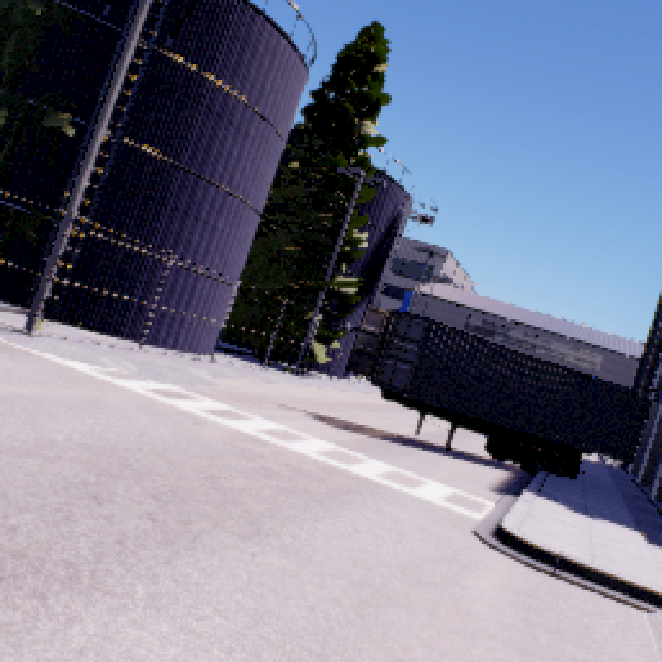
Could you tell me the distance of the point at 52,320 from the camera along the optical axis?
26.1 metres

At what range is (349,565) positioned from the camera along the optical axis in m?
9.43

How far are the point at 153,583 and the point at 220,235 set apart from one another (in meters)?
24.1

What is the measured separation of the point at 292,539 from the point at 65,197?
1846 centimetres

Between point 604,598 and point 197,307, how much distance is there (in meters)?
21.0

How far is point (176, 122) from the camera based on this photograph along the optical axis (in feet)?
89.2

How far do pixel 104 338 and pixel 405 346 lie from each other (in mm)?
9298

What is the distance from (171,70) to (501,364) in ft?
46.5

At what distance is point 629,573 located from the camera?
13.2m

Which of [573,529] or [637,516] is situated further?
[637,516]

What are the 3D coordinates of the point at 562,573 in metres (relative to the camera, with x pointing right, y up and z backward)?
(3.56, -3.67, -12.49)

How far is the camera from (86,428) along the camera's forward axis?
12.3 metres

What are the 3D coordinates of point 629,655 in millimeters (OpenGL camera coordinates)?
(3433, -3694, -9363)

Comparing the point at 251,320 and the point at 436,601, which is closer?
the point at 436,601

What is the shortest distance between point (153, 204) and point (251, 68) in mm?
6154

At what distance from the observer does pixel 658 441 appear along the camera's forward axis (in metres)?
39.2

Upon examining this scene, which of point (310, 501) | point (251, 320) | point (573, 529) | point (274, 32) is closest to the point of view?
point (310, 501)

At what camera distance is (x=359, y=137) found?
42.0 m

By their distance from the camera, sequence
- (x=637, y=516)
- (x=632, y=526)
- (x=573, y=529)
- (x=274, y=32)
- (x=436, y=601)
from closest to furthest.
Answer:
(x=436, y=601)
(x=573, y=529)
(x=632, y=526)
(x=637, y=516)
(x=274, y=32)

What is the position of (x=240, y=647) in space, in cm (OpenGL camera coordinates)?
(-65, -234, -626)

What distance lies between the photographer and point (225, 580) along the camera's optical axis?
7624 millimetres

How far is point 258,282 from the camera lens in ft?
131

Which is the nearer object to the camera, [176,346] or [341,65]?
[176,346]
